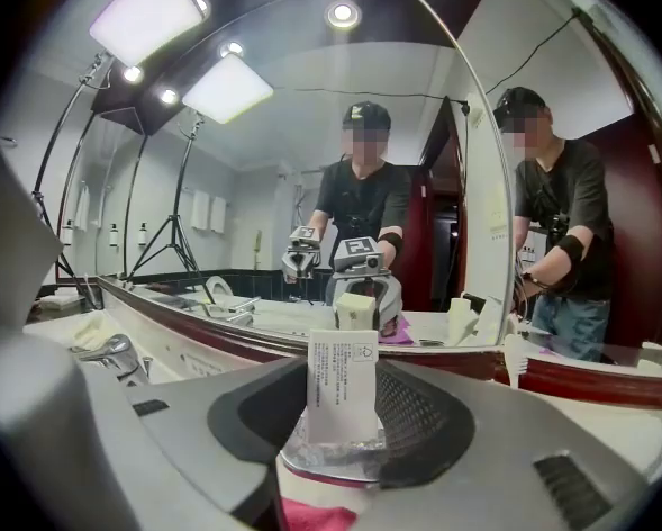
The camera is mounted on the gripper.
- Guess how far the spot at column 429, row 361 is from the lens.
- 12.5 cm.
- Guess how far the spot at column 373, row 395 is from the lens.
- 9.4 cm.
- Guess how far the spot at column 211, row 154 is from the lens.
- 141.8 cm.
- Guess how far the spot at column 265, row 168 is from the lens.
- 176.8 cm.
- Guess how far the spot at column 264, row 384 is from the lens.
- 6.8 cm.
- Guess how far the spot at column 481, row 249 is from the lens.
- 51.0 cm.
- I want to know how far the spot at column 414, row 122 is from the camera.
- 100.6 cm.
- Compute the norm of the vector from the spot at column 211, row 154 to the spot at column 414, row 122.
- 191.9 cm.
